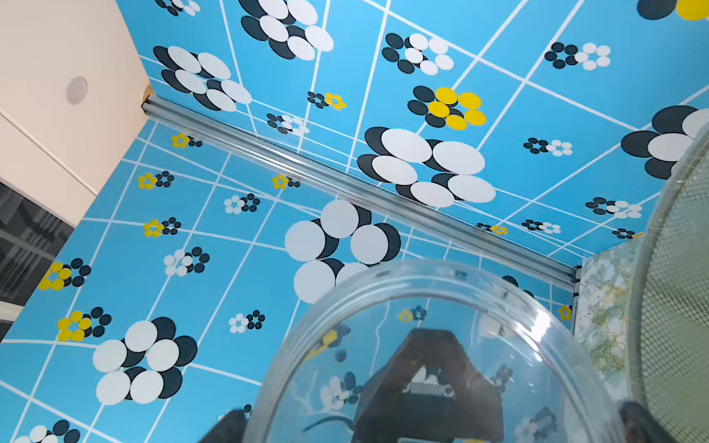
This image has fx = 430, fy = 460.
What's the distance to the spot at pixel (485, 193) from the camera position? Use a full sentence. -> From the lens, the spot at pixel (485, 193) is about 76.4 cm away.
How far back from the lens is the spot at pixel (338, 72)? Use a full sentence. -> The camera sees the spot at pixel (338, 72) at a depth of 63.7 cm.
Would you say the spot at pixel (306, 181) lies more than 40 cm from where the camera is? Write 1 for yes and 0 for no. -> 1
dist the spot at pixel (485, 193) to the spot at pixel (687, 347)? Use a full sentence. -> Between the spot at pixel (485, 193) and the spot at pixel (687, 347), the distance is 52.6 cm.
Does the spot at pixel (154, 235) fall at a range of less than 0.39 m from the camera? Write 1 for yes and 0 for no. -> 0
